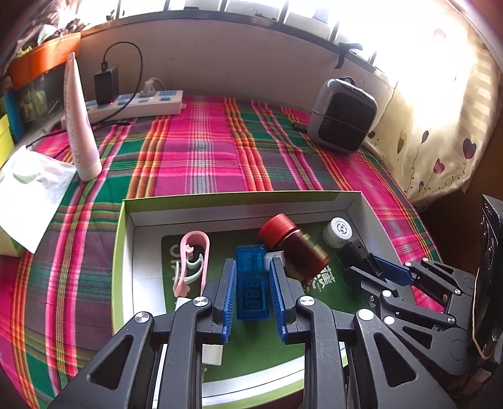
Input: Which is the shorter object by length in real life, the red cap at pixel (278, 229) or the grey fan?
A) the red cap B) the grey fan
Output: A
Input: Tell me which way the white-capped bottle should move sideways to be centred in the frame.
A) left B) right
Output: A
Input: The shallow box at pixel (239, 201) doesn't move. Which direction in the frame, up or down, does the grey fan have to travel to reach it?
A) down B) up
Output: A
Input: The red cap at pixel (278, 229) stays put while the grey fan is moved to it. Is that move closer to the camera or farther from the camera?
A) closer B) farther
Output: A
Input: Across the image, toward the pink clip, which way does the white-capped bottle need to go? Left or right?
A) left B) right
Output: A
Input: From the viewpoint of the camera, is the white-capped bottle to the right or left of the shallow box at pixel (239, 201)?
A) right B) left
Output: A
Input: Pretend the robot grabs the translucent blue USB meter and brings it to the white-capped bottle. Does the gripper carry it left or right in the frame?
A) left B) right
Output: B
